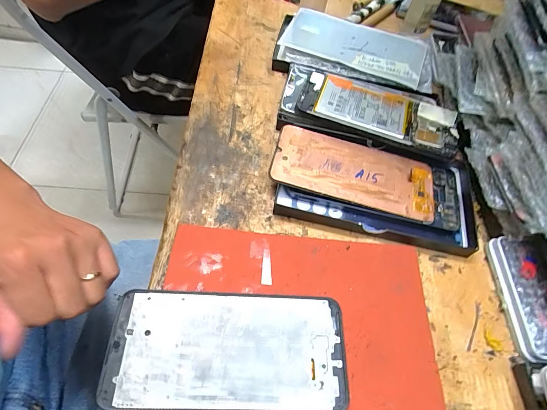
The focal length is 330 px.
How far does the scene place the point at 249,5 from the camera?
471 millimetres

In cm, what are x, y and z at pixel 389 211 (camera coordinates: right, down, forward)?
(10.3, 0.6, 29.6)

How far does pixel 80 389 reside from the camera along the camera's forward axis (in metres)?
0.35

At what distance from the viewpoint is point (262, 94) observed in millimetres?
381

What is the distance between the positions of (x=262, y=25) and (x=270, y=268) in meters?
0.34

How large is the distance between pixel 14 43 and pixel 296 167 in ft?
5.20

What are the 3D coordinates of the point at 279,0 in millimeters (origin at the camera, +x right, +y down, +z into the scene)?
(8, -291, 480)

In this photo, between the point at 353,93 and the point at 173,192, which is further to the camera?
the point at 353,93

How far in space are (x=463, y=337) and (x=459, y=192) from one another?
13.6 cm

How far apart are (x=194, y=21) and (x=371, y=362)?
685mm

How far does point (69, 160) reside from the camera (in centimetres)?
115.5

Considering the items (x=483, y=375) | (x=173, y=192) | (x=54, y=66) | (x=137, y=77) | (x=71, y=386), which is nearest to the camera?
(x=483, y=375)

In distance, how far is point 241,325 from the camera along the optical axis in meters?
0.23

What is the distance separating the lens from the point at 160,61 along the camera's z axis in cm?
67.1

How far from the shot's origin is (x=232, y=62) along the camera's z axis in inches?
15.81

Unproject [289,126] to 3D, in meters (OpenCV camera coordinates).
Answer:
(0.016, -0.077, 0.329)

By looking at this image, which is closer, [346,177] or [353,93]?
[346,177]

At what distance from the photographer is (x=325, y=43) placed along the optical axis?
38.5 cm

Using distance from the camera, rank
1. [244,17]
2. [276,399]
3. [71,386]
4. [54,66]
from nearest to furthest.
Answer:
[276,399], [71,386], [244,17], [54,66]

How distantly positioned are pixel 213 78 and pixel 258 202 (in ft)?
0.57

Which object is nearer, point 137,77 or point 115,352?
point 115,352

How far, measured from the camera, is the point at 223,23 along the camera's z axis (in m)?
0.44

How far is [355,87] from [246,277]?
23.5 centimetres
